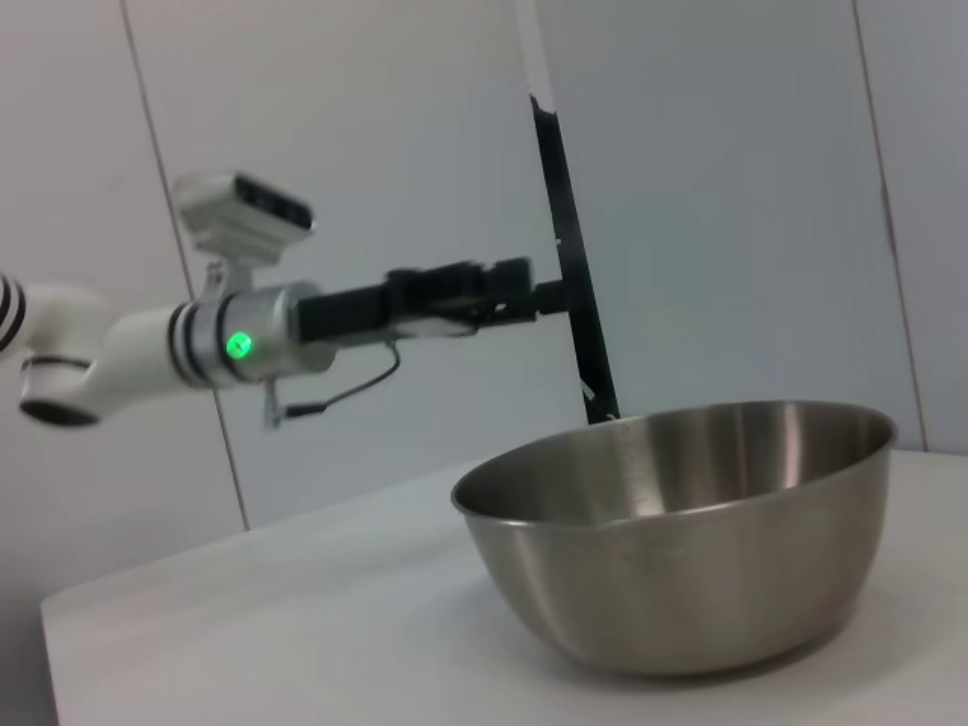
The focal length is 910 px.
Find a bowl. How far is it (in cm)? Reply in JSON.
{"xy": [698, 540], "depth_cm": 36.4}
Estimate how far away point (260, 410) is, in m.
0.913
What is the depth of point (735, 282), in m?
0.840
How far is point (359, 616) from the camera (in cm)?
58.1
